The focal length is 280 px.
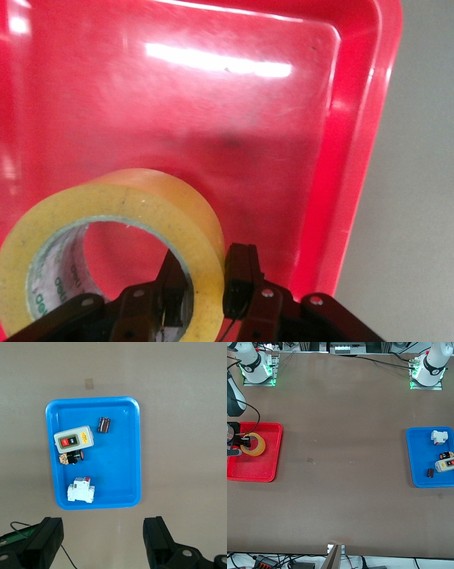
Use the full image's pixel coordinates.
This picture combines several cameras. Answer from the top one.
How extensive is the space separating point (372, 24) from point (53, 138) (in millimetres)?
223

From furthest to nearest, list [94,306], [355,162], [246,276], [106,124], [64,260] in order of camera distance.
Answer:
[106,124] → [355,162] → [64,260] → [246,276] → [94,306]

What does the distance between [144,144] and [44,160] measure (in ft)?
0.25

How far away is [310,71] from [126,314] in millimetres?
174

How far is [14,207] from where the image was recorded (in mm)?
206

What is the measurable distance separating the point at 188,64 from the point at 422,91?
164 millimetres

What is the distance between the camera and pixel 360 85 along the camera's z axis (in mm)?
167

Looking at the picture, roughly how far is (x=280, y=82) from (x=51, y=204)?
0.15 m

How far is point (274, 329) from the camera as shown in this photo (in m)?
0.08

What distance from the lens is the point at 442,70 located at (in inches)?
7.37

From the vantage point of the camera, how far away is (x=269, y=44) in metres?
0.18

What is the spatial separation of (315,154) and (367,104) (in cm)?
4.9

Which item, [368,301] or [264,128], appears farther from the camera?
[368,301]

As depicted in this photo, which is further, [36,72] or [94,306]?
[36,72]

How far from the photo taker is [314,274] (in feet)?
0.66

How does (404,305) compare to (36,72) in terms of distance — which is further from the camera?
(404,305)

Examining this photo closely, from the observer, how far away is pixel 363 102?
165 mm

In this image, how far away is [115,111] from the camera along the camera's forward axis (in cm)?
19.3

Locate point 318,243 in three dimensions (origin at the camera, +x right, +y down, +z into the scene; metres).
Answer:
(0.065, 0.051, 0.197)

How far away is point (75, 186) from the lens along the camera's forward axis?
4.54 inches

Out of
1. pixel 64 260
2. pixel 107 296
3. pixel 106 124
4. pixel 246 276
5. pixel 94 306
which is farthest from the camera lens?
pixel 107 296

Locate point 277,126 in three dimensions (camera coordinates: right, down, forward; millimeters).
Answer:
(35, -33, 194)

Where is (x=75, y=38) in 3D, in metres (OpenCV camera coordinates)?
(-0.102, -0.089, 0.181)
